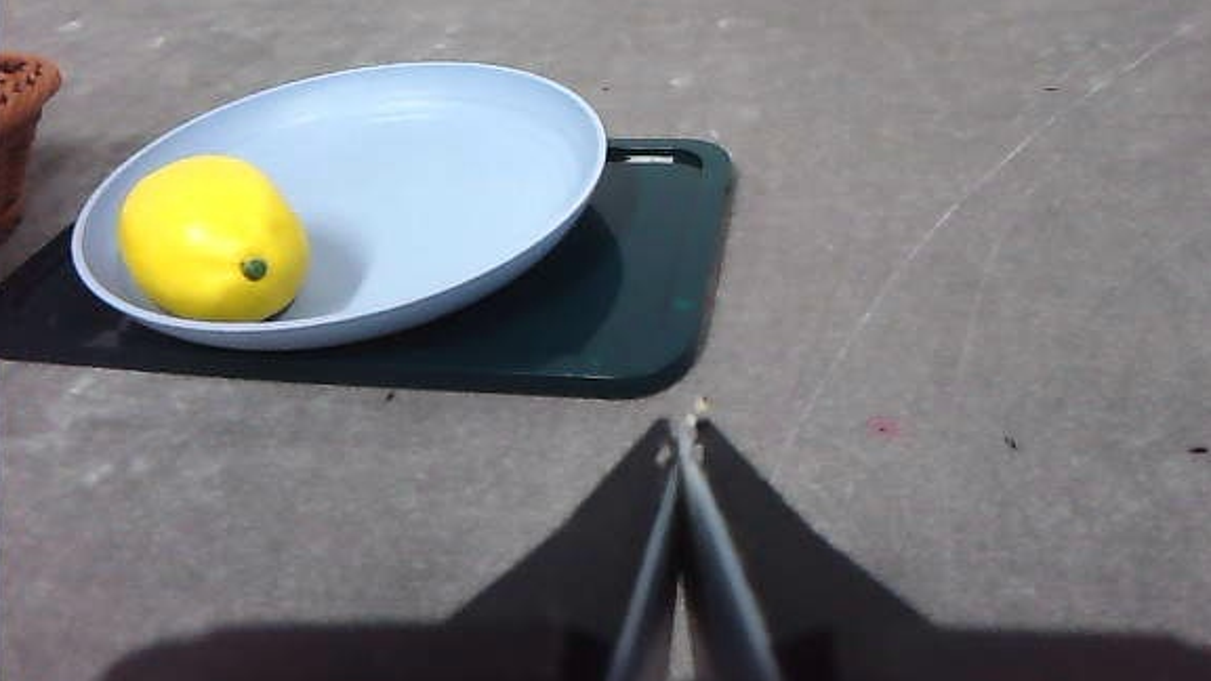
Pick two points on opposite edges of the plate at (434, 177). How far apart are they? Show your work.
Actual span ≈ 18.8 cm
Edge pixels: (76, 266), (604, 149)
Apparent span = √((604 − 76)² + (266 − 149)²) = 541 px
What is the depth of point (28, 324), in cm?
34.4
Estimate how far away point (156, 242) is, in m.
0.303
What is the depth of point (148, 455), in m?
0.293
